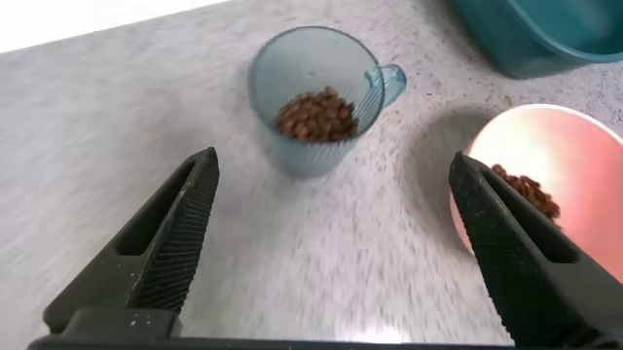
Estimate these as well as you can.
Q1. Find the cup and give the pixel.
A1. [311, 102]

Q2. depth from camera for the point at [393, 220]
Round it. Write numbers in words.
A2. twenty-eight centimetres

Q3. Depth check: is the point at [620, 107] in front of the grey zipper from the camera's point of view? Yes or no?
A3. not visible

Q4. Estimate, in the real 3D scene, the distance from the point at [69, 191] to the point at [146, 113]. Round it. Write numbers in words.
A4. nine centimetres

